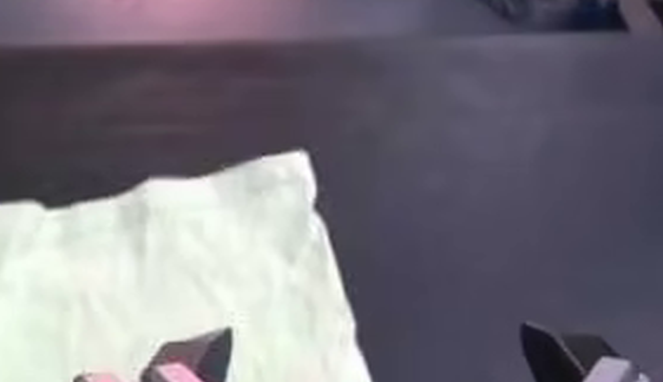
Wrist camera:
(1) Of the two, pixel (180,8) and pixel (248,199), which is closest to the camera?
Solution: pixel (248,199)
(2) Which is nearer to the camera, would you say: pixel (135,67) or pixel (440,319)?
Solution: pixel (440,319)
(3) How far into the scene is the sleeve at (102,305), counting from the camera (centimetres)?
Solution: 27.5
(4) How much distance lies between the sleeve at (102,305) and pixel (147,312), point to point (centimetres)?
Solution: 1.7
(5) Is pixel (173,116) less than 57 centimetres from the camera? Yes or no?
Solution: Yes.
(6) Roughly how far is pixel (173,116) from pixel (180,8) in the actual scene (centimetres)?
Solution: 195.5
